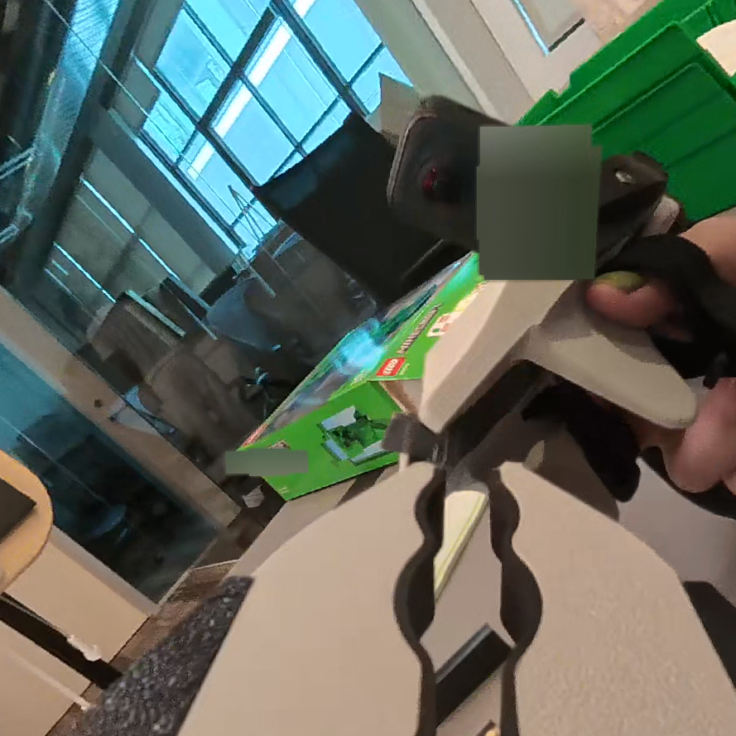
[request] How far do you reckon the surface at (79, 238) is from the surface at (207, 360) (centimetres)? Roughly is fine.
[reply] 187 cm
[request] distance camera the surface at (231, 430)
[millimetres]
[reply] 3723 mm
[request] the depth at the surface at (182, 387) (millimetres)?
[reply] 3924 mm
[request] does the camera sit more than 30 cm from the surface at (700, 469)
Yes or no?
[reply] no
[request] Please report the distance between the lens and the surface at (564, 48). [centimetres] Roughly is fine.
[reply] 424 cm
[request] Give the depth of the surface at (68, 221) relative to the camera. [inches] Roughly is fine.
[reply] 212 in
